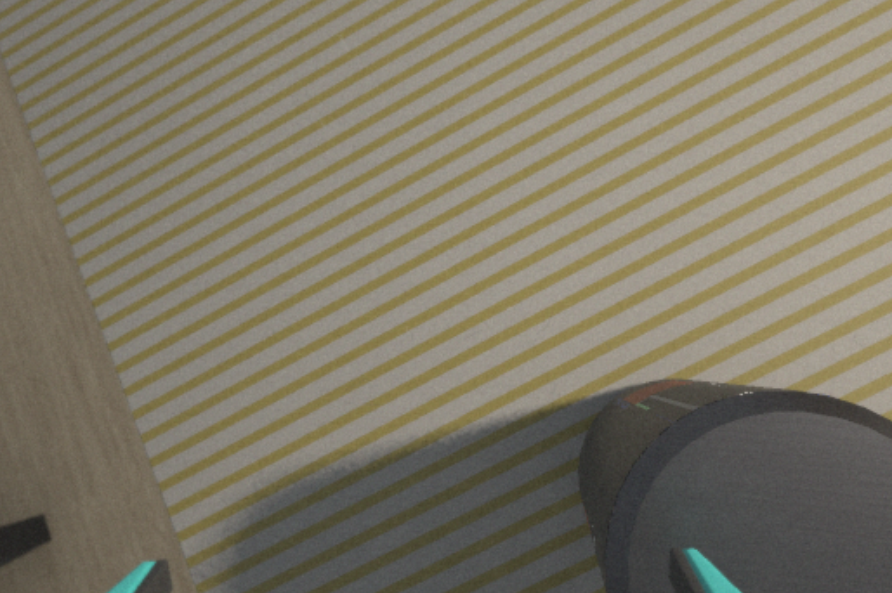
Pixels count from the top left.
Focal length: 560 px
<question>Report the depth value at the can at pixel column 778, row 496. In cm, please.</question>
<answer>10.9 cm</answer>
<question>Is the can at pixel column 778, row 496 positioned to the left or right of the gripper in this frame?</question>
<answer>right</answer>
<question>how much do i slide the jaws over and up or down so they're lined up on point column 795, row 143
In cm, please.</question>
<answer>14.2 cm to the right, 7.2 cm up</answer>
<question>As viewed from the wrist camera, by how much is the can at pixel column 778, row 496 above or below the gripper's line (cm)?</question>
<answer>0.5 cm up</answer>
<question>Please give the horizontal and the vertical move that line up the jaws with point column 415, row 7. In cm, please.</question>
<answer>1.4 cm to the left, 13.4 cm up</answer>
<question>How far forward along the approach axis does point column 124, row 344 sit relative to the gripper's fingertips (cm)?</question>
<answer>16.0 cm</answer>
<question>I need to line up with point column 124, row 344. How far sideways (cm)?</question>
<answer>15.0 cm to the left</answer>
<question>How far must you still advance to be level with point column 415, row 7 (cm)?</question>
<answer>20.1 cm</answer>
